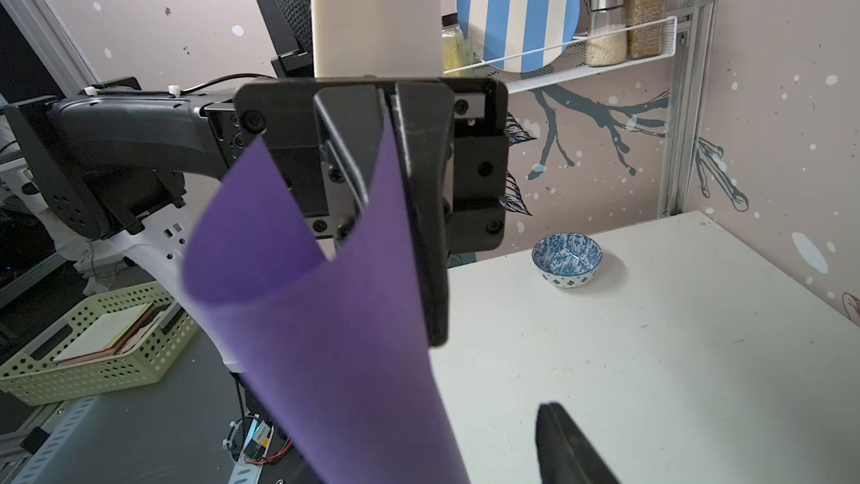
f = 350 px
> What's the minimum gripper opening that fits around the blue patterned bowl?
About 11.1 centimetres
